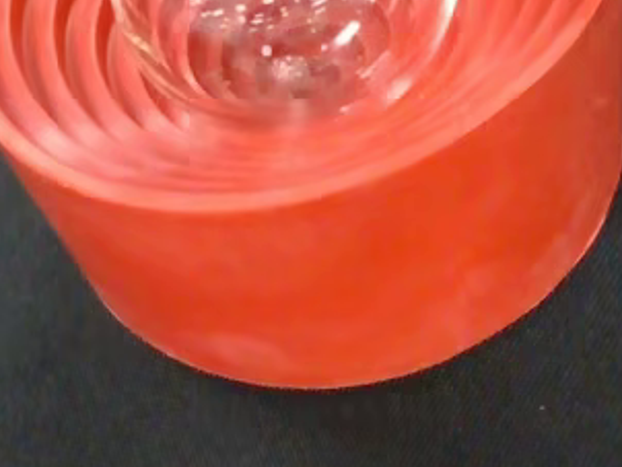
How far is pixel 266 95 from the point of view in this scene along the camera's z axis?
0.177 m

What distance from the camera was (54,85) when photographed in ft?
0.577

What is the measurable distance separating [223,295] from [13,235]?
0.062 meters

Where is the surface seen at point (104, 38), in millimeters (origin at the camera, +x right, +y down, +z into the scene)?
(-31, -30, 188)

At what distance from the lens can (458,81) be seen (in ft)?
0.549

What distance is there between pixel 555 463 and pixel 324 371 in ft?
0.111

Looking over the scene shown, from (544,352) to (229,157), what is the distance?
0.055m

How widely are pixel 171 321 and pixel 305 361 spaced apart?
0.065 ft

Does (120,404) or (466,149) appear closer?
(466,149)

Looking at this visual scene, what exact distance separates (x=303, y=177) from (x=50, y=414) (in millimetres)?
68

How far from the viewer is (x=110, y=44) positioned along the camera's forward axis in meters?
0.190

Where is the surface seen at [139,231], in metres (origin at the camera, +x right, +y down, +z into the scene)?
(-0.022, 0.000, 0.157)

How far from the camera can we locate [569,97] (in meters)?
0.160

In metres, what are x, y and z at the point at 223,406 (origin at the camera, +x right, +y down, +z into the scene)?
(-0.013, 0.026, 0.191)

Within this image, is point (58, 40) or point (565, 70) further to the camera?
point (58, 40)

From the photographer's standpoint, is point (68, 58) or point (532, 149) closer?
point (532, 149)

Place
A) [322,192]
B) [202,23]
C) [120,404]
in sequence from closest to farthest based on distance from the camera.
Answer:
1. [322,192]
2. [202,23]
3. [120,404]

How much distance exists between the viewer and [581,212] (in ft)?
0.600

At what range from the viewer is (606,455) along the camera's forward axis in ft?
0.588

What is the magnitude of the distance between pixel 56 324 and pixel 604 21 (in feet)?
0.321

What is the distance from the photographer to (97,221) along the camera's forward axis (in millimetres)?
160

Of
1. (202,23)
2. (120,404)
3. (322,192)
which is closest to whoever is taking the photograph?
(322,192)

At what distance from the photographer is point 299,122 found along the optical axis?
0.580ft
